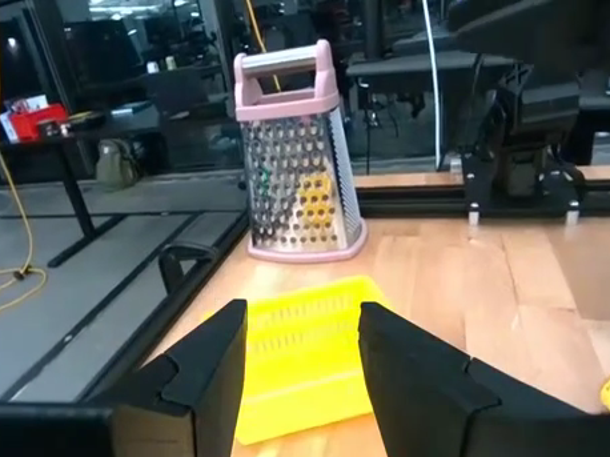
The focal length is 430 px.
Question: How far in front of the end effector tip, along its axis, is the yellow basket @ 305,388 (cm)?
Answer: The yellow basket @ 305,388 is 13.8 centimetres ahead.

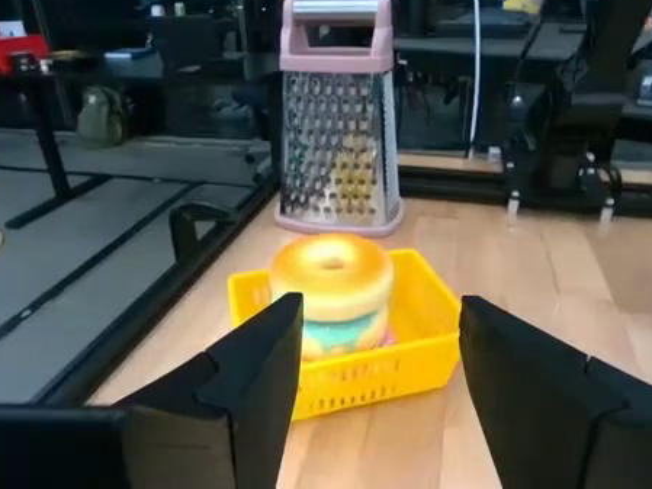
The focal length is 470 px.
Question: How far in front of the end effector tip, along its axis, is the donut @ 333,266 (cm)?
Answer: The donut @ 333,266 is 18.4 centimetres ahead.

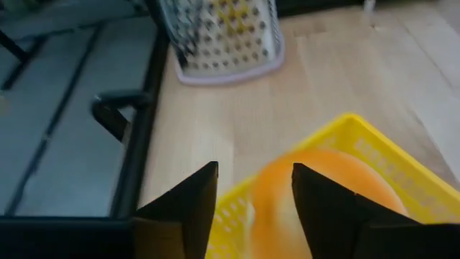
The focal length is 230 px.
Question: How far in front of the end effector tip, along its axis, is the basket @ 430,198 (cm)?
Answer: The basket @ 430,198 is 3.2 centimetres ahead.

